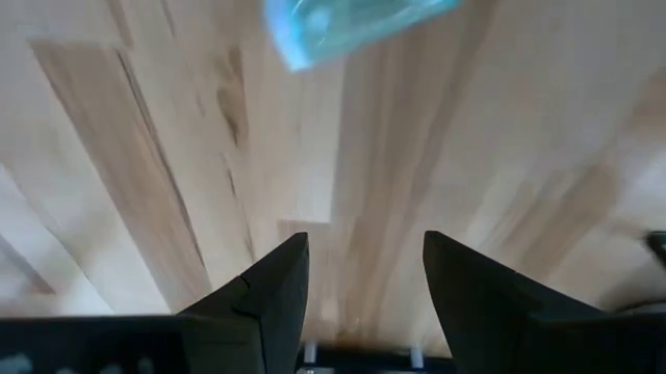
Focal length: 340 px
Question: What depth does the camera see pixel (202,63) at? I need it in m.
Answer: 0.144 m.

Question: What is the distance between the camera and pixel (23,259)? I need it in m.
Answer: 0.246 m.

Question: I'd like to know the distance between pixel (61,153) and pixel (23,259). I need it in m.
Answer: 0.130 m.

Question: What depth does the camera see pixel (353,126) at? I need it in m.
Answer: 0.164 m.

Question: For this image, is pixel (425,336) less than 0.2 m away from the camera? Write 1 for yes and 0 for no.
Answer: 0

